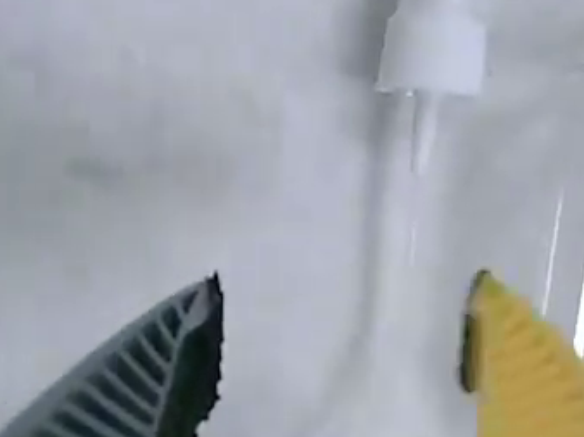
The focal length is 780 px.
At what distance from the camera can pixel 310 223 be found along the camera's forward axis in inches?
7.49

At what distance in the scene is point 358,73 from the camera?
0.185 m

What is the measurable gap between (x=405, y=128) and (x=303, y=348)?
0.059m

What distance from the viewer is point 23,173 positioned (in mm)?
196

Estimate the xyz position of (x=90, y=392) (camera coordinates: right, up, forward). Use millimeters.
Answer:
(-26, -22, 101)

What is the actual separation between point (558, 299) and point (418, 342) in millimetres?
34

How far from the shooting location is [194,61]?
188 millimetres

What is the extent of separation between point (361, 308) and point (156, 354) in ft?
0.296

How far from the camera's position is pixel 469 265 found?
188 mm

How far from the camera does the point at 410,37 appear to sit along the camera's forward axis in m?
0.181

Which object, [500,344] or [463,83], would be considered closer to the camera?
[500,344]

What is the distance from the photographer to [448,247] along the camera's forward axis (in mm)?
188

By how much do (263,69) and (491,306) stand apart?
8.9cm

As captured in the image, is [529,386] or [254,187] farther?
[254,187]

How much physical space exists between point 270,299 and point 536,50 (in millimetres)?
87

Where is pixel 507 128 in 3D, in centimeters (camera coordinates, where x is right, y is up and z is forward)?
(5.1, 2.1, 18.3)

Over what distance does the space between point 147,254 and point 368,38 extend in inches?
2.99

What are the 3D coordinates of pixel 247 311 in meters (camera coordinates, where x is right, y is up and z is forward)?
(-0.011, -0.023, 0.194)

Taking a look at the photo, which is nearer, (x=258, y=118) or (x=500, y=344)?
(x=500, y=344)

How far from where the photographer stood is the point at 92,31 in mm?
190

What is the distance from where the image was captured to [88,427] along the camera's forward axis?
0.314 ft
